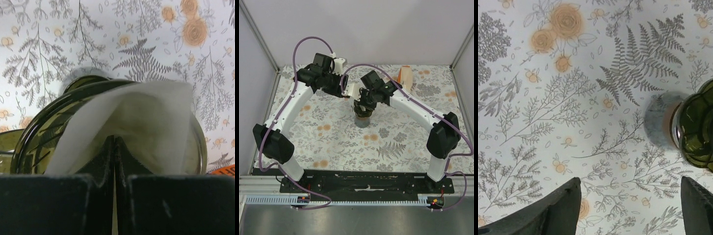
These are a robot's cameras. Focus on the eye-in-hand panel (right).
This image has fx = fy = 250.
Q: how far are the fingertips from the dripper seen at (697,125)? Round it.
4 inches.
